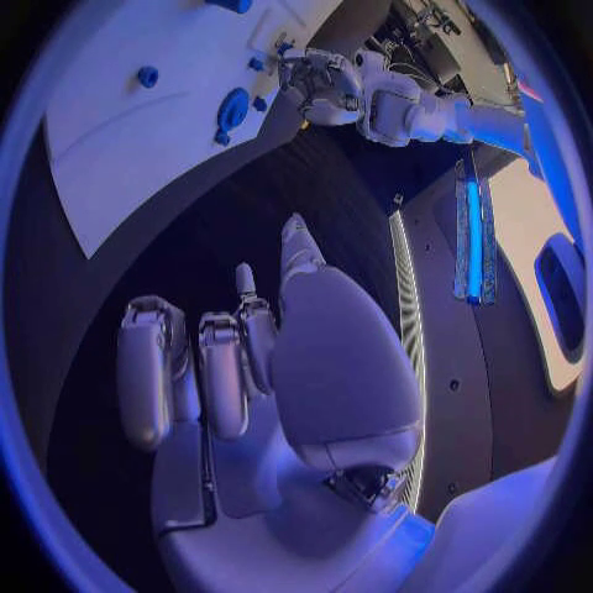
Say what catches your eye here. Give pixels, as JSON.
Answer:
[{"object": "board", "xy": [137, 162]}]

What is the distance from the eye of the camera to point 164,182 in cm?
17.4

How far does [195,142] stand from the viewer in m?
0.18

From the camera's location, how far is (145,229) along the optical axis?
0.20 metres

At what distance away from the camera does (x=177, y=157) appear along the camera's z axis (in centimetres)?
16.5

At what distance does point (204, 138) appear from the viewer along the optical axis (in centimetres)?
18.8

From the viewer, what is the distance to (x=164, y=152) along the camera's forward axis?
138 millimetres
